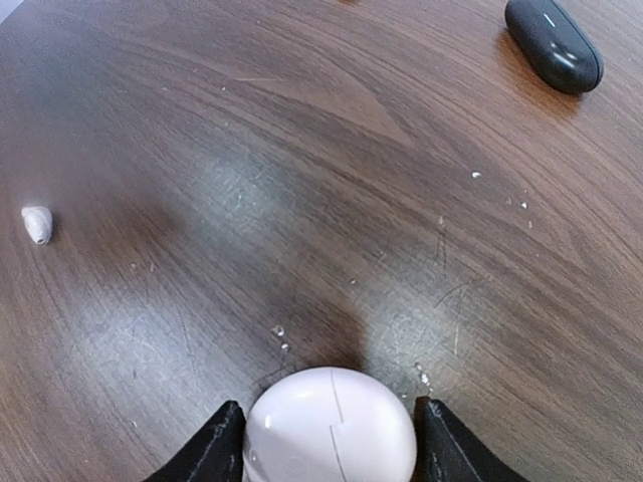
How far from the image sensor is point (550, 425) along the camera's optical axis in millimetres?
87

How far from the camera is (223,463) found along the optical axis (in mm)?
73

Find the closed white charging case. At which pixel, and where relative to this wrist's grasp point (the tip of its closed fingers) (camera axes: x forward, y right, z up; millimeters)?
(332, 417), offset (-15, 0, 10)

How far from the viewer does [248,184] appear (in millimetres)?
126

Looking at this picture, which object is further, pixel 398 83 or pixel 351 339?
pixel 398 83

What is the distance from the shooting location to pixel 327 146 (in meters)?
0.128

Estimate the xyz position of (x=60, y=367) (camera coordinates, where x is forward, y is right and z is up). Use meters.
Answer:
(0.109, -0.115, -0.056)

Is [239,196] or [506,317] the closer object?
[506,317]

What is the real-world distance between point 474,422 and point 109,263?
0.149m

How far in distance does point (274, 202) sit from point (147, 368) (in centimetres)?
7.8

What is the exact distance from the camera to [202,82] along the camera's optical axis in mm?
149

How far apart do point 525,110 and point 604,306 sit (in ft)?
0.291

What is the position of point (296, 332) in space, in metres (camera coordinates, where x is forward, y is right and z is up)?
(0.107, -0.009, -0.030)

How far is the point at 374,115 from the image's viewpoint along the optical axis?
13.1 centimetres

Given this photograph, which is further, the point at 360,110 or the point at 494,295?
the point at 360,110

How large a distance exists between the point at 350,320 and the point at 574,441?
0.311 feet

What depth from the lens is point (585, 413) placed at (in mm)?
86

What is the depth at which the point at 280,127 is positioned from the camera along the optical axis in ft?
0.439
